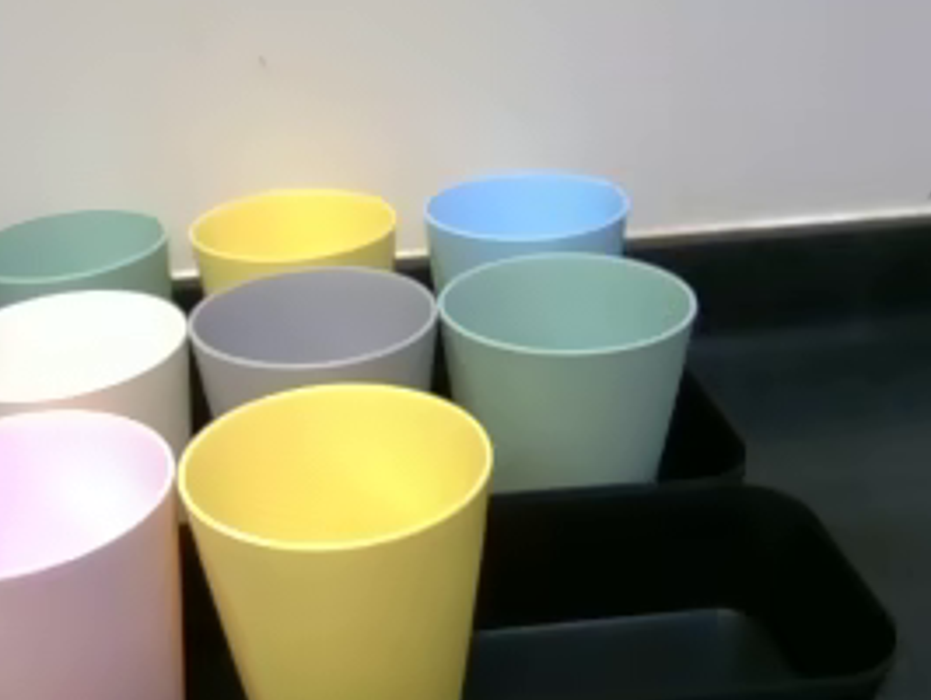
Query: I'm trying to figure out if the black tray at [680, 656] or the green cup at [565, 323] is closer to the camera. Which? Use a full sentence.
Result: Between the black tray at [680, 656] and the green cup at [565, 323], the one that comes first in depth is the black tray.
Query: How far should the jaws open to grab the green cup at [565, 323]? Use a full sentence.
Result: The physical width of the green cup at [565, 323] comes out to 3.0 inches.
